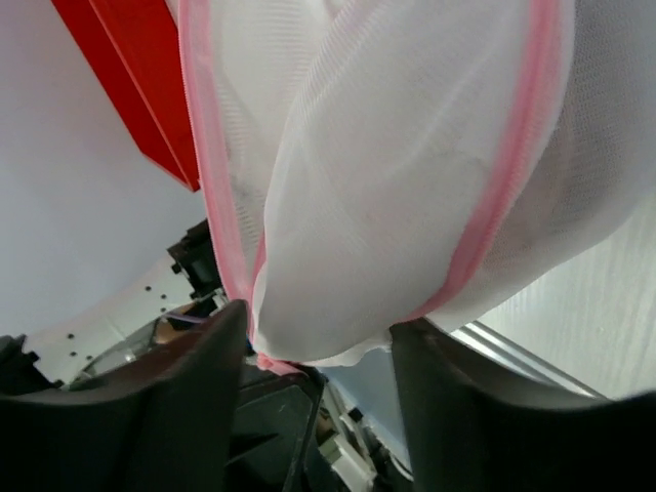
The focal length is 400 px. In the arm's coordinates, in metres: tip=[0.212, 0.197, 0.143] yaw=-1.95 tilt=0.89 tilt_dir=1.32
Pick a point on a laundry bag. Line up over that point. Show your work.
Laundry bag: pixel (408, 156)
Spot straight below the gripper: (317, 303)
Error right in the picture: about -0.001 m
Error up in the picture: about 0.051 m
Picture right, in the arm's axes = (cos(yaw), sin(yaw)) = (cos(-1.95), sin(-1.95)) = (-0.370, -0.929)
Picture up, in the arm's axes = (-sin(yaw), cos(yaw)) = (0.929, -0.370)
Move = error right * picture right + error up * picture up = -0.001 * (-0.370, -0.929) + 0.051 * (0.929, -0.370) = (0.048, -0.018) m
Goal = tip + move = (0.212, 0.197) + (0.048, -0.018) = (0.260, 0.179) m
Length of the move = sqrt(0.048^2 + (-0.018)^2) = 0.051 m
Lined up to begin with (within 0.02 m)? 0.051 >= 0.02, so no
